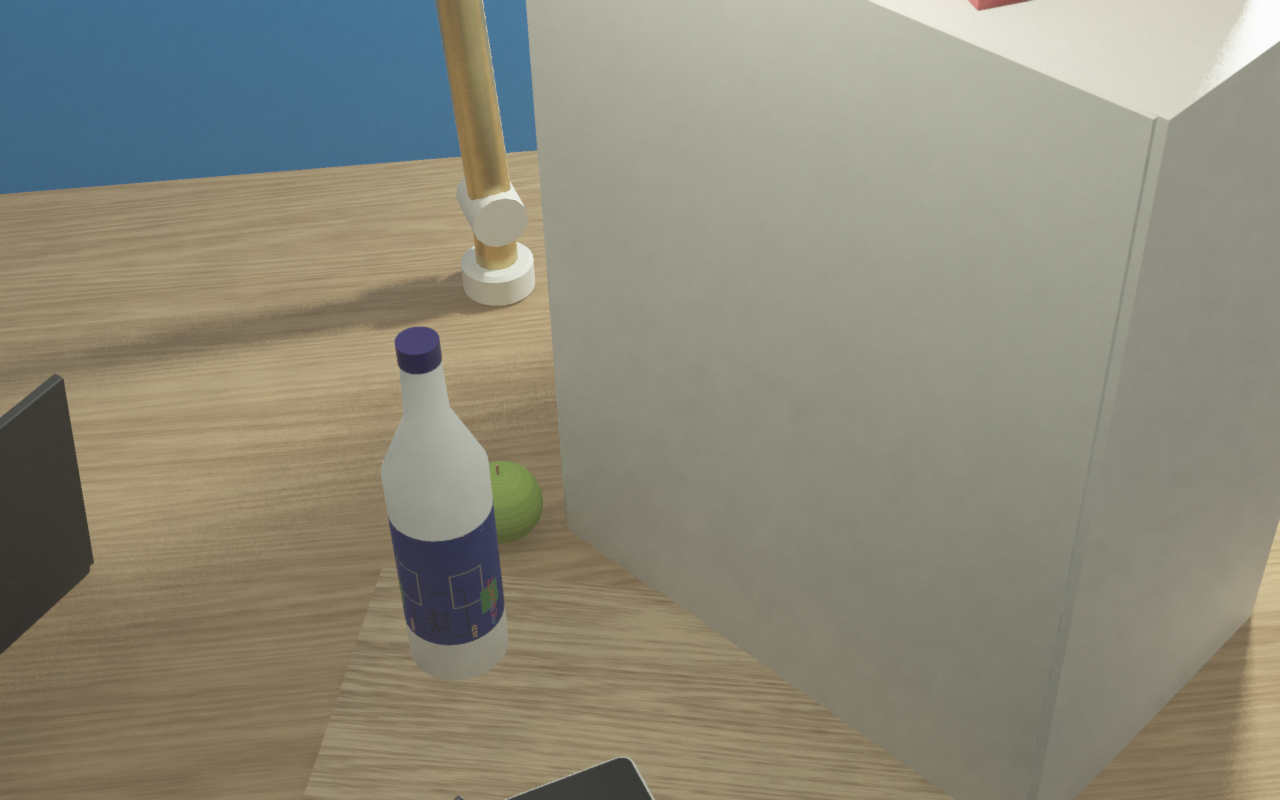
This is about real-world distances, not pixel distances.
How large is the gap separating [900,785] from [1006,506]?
0.30 meters

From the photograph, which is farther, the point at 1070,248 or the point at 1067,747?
the point at 1067,747

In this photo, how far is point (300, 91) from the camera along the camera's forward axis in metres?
1.83

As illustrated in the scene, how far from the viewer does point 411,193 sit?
6.072 feet

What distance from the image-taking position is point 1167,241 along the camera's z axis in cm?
91.3

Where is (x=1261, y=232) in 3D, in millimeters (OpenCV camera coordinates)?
(351, -95, 1007)

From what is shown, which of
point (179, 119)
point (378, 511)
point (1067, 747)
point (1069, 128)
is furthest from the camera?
point (179, 119)

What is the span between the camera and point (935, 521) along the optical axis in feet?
3.67

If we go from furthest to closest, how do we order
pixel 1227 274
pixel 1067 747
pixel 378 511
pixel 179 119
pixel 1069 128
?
pixel 179 119
pixel 378 511
pixel 1067 747
pixel 1227 274
pixel 1069 128

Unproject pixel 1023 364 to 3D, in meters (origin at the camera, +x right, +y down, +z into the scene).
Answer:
(0.213, -0.020, 0.993)

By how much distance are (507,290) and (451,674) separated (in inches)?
18.15

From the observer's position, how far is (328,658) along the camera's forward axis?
4.515 feet

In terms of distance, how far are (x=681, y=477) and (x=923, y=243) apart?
0.36 m

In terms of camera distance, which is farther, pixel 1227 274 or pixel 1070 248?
pixel 1227 274

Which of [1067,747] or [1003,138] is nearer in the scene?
[1003,138]

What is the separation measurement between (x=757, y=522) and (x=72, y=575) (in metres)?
0.56

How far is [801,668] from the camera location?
1319 millimetres

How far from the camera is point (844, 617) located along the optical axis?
124.5cm

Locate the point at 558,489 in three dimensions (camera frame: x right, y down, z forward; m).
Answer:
(-0.069, 0.076, 1.511)

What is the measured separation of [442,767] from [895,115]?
0.60m

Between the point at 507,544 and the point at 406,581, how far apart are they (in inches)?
6.96

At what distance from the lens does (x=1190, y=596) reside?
4.061 feet

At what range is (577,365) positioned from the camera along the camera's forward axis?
133.6cm
